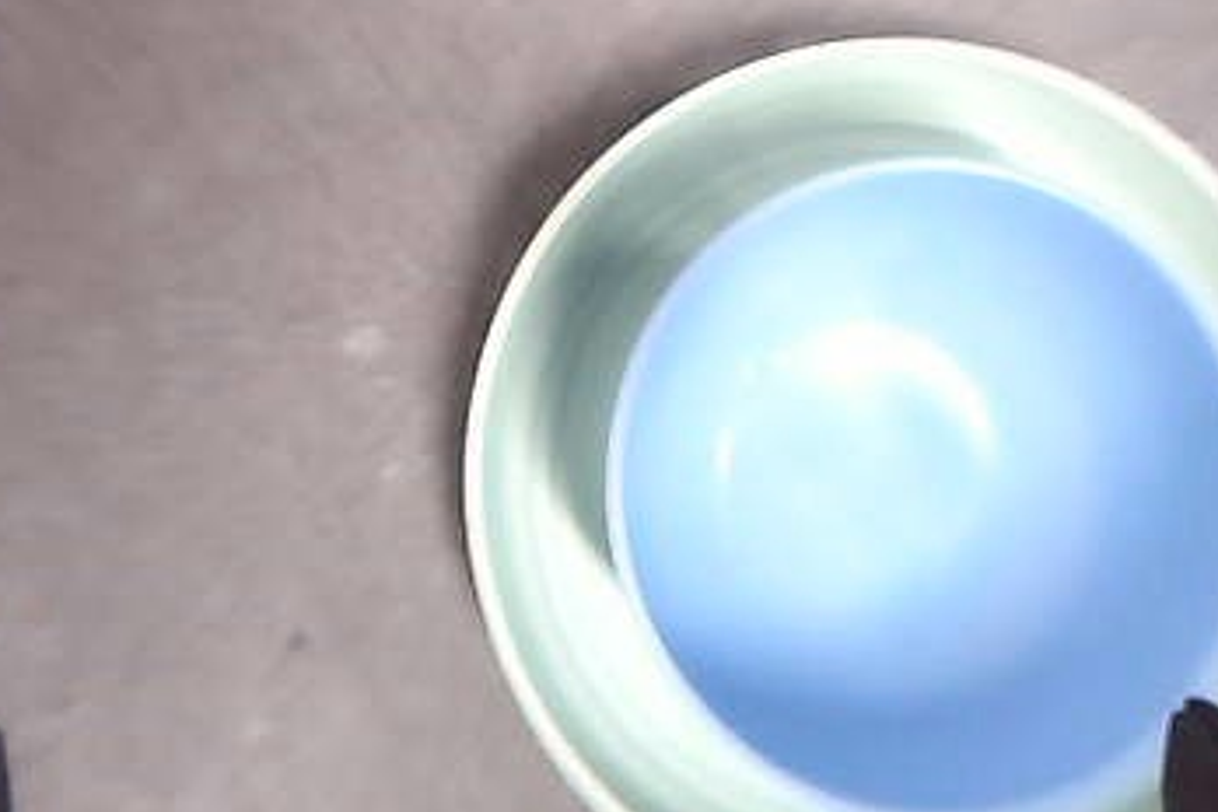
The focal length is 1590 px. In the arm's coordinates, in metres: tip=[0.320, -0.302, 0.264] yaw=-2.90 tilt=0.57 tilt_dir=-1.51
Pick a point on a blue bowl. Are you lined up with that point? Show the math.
Blue bowl: at (943, 530)
Going straight down, the gripper lands at: (486, 720)
Offset right in the picture ≈ 0.107 m
Offset up in the picture ≈ 0.043 m
Picture right, in the arm's axes = (cos(yaw), sin(yaw)) = (cos(-2.90), sin(-2.90)) = (-0.971, -0.239)
Picture up, in the arm's axes = (-sin(yaw), cos(yaw)) = (0.239, -0.971)
Move = offset right × picture right + offset up × picture up = 0.107 × (-0.971, -0.239) + 0.043 × (0.239, -0.971) = (-0.094, -0.067) m
New position = tip + move = (0.320, -0.302) + (-0.094, -0.067) = (0.226, -0.369) m
Distance to move = √((-0.094)² + (-0.067)²) = 0.115 m
Lined up (within 0.02 m)? 0.115 ≥ 0.02, so no
